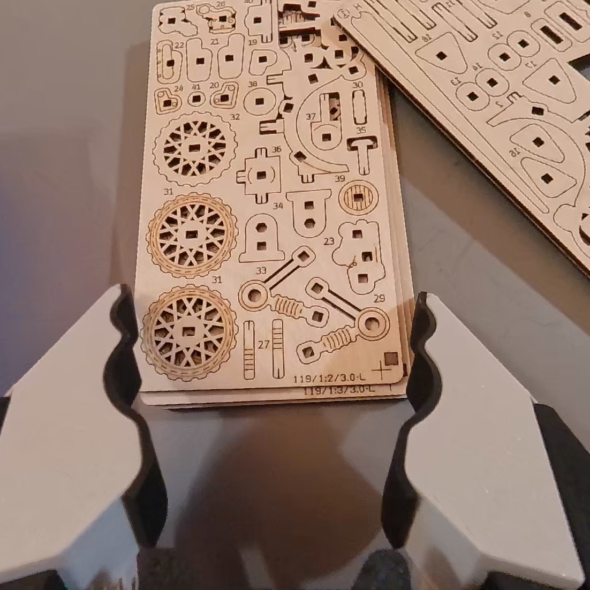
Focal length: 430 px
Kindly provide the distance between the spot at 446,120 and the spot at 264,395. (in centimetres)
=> Close to 11.8 centimetres.
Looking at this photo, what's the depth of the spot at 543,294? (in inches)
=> It's about 6.0 inches away.
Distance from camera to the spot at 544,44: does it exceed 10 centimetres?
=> Yes.
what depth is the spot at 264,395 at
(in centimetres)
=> Looks like 13.8 centimetres.
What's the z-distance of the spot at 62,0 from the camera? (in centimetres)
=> 21.9 centimetres.
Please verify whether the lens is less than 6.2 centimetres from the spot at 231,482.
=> No.
